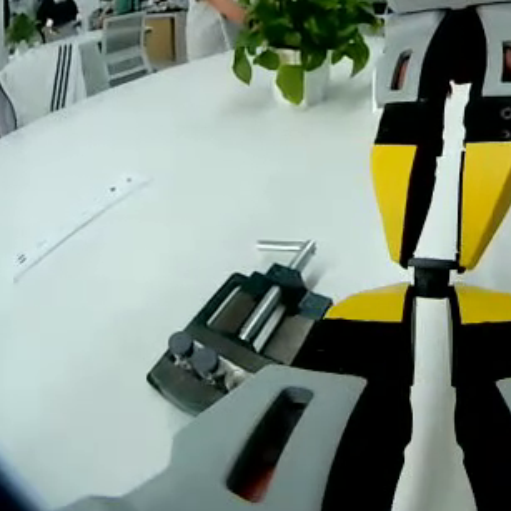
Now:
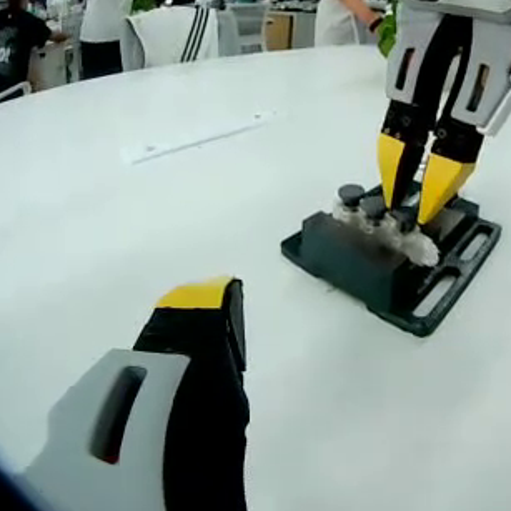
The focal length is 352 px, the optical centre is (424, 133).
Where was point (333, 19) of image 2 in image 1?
[204, 24]
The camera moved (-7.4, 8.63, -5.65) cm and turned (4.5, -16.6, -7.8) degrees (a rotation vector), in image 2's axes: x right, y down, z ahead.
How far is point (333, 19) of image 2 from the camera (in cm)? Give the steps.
In image 1: (204, 24)
Lens distortion: too large to triangulate
Depth by eye ≈ 165.2 cm
